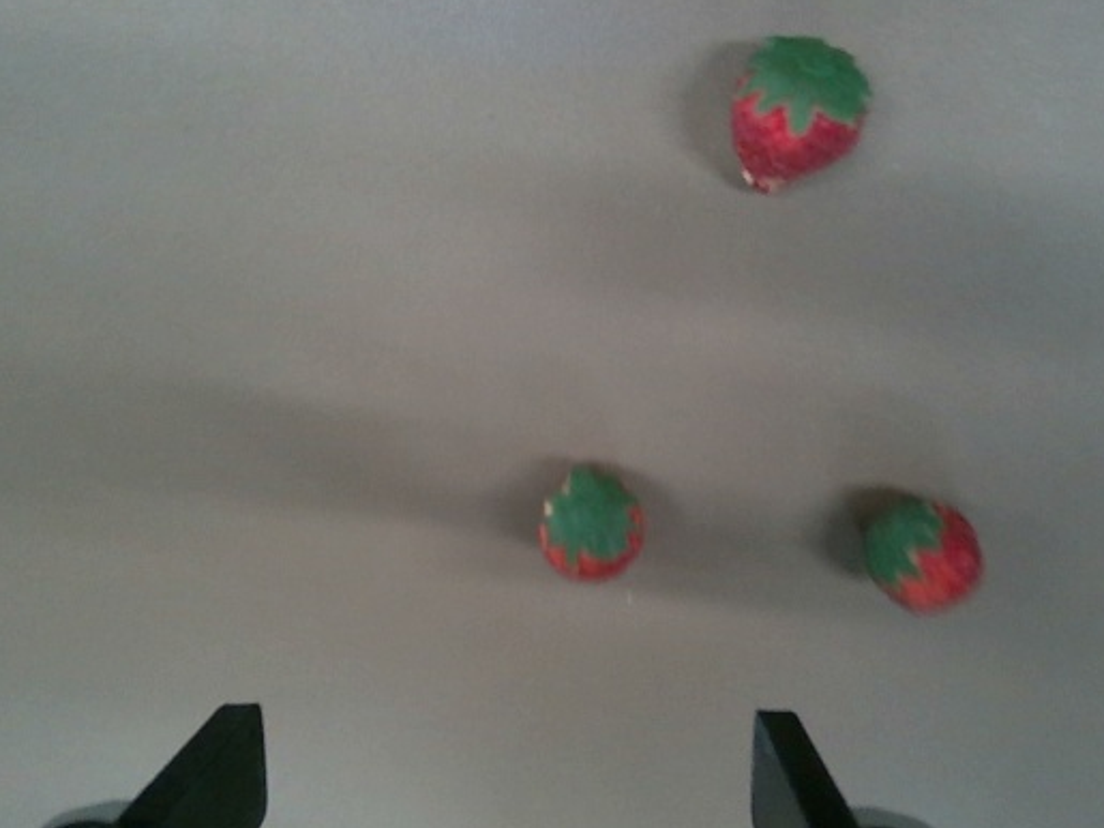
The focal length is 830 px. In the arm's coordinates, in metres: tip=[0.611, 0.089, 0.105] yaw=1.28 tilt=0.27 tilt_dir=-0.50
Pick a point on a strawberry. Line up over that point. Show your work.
Strawberry: at (802, 99)
Spot straight below the gripper: (547, 521)
Offset right in the image: about 0.062 m
Offset up in the image: about 0.115 m
Image right, in the arm's axes = (cos(yaw), sin(yaw)) = (cos(1.28), sin(1.28)) = (0.287, 0.958)
Image up, in the arm's axes = (-sin(yaw), cos(yaw)) = (-0.958, 0.287)
Move = offset right * image right + offset up * image up = 0.062 * (0.287, 0.958) + 0.115 * (-0.958, 0.287) = (-0.092, 0.092) m
Goal = tip + move = (0.611, 0.089) + (-0.092, 0.092) = (0.519, 0.181) m
Distance to move = sqrt((-0.092)^2 + 0.092^2) = 0.130 m
Lined up before moving (within 0.02 m)? 0.130 >= 0.02, so no
